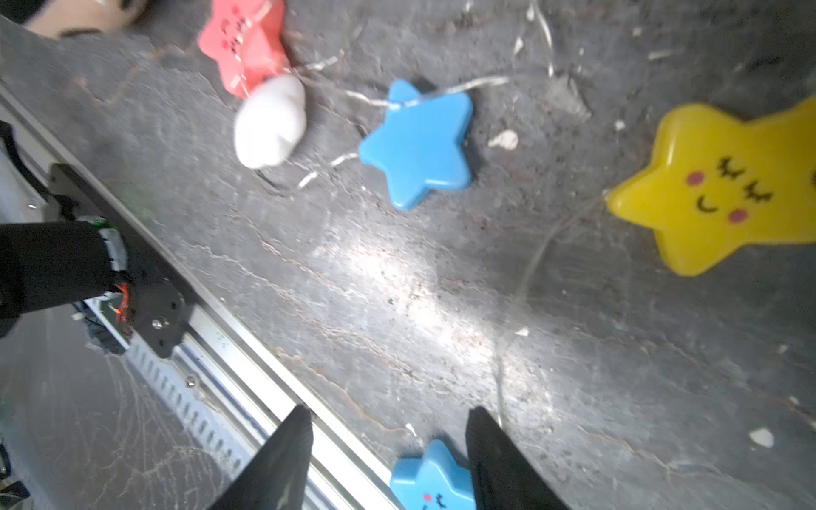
Prompt: Facing the camera, which way do I nudge the yellow star at (723, 192) so it gets nearer the blue star at (412, 147), my left or right?
Response: right

Prompt: Which direction, as seen by the camera, would carry the yellow star at (723, 192) toward the blue star at (412, 147) rather than away from it: left or right?
Response: left

Prompt: A person stands in front of the camera, facing it. Which of their hands, left or right, is farther from the pink star at (239, 39)?
Response: left

Prompt: Making a collage where they overlap and the real depth order is kept, which of the yellow star at (723, 192) or the pink star at (239, 39) goes behind?
Response: the pink star

Prompt: If you spun the picture half a turn, which of the yellow star at (723, 192) or the pink star at (239, 39) would sit lower in the frame?
Response: the pink star

